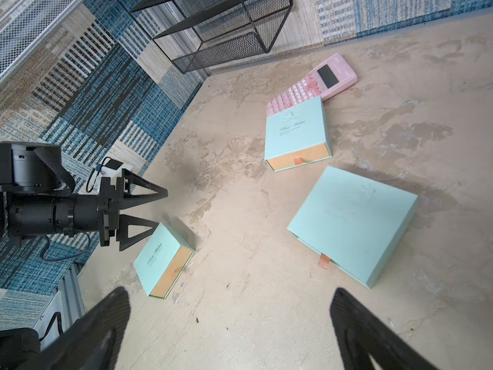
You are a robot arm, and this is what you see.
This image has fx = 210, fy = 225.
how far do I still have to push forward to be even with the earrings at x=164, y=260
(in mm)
204 millimeters or so.
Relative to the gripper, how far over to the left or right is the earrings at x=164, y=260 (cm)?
Close to 11.6 centimeters left.
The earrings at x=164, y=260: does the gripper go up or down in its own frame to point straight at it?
The gripper should go down.
